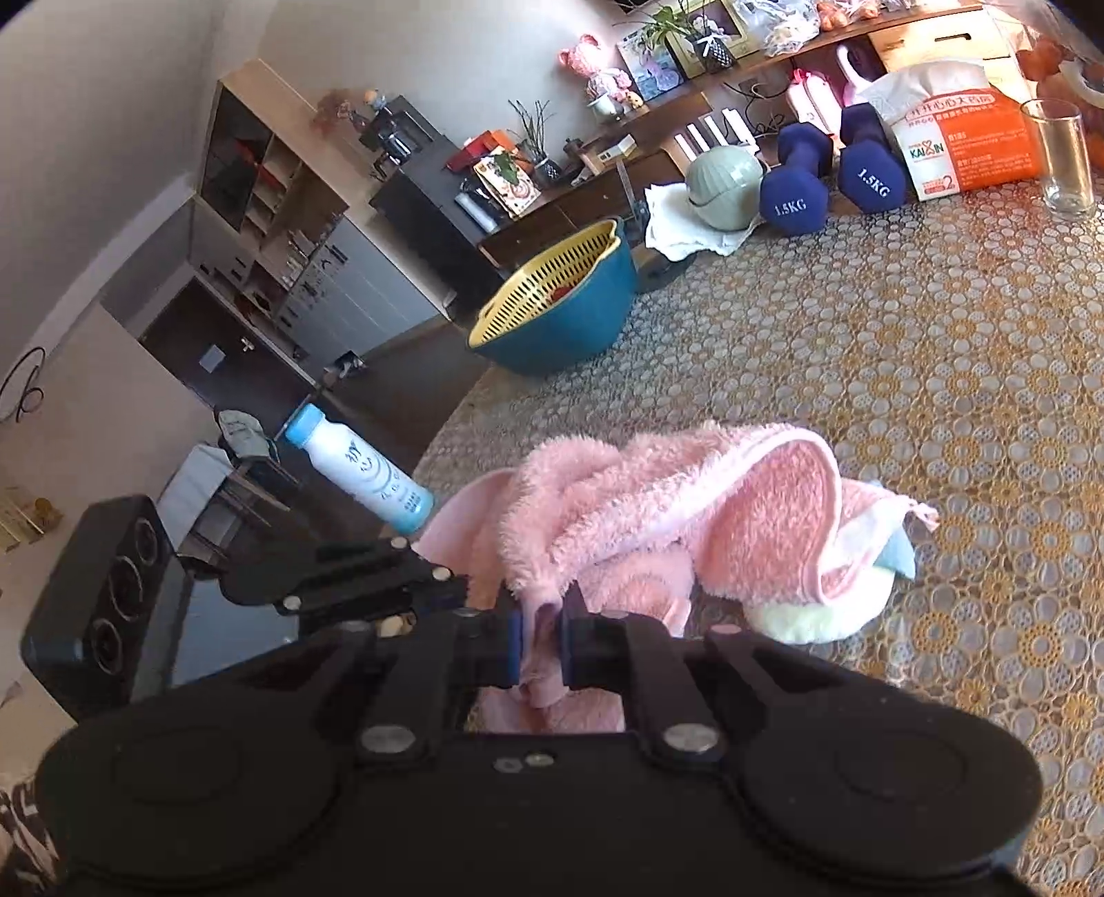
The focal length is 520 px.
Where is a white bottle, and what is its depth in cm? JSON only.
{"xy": [339, 452], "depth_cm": 42.3}
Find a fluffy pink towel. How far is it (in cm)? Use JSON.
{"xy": [749, 509], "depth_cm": 14.7}
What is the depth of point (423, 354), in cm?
302.9
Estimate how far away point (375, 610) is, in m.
0.185
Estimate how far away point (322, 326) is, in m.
3.952
